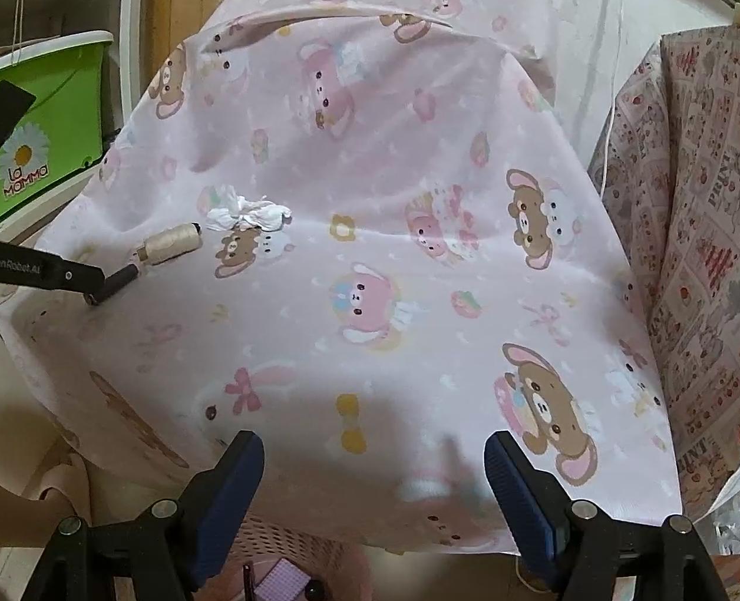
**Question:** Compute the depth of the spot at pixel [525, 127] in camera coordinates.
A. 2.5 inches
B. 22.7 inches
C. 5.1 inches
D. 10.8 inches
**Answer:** D

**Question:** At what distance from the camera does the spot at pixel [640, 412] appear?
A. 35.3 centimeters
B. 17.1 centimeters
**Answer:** B

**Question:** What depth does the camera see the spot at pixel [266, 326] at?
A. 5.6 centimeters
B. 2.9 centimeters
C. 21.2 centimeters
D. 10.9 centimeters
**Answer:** C

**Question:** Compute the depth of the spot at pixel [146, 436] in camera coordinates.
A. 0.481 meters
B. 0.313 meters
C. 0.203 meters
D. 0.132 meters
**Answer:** C

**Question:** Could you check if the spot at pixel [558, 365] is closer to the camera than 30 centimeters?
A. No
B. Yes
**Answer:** B

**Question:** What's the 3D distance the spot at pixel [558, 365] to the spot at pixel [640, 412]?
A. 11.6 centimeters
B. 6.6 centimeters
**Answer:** B

